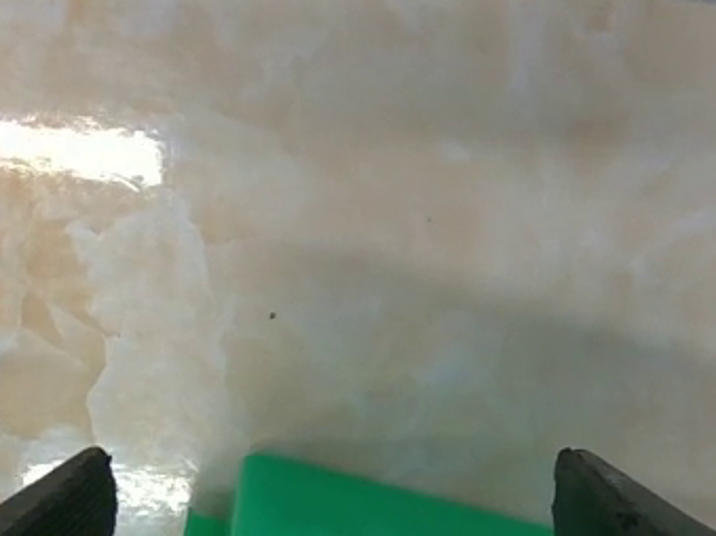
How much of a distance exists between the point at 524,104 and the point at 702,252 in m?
0.058

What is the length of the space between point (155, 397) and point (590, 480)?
0.432ft

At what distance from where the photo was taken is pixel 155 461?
23.1 centimetres

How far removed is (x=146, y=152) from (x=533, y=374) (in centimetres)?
10.9

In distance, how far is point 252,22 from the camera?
206mm

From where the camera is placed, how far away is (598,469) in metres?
0.129

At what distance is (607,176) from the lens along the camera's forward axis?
21.9 cm

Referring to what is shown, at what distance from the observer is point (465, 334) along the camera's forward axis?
22.7 centimetres

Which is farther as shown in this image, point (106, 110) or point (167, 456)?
point (167, 456)

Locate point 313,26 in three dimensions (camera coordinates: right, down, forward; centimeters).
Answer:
(-1.0, -5.3, 20.7)

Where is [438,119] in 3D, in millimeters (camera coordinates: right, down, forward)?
(18, -34, 214)

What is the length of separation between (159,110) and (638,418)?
142mm

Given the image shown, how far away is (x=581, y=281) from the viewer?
0.225 m

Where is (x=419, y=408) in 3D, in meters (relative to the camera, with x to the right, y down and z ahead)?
(0.015, 0.036, 0.232)

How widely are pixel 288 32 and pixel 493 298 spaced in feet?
0.259

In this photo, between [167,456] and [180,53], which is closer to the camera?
[180,53]

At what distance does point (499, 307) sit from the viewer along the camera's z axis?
0.226 metres

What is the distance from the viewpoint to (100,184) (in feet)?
0.699

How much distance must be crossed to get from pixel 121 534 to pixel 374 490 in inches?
2.72

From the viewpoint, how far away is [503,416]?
23.3cm
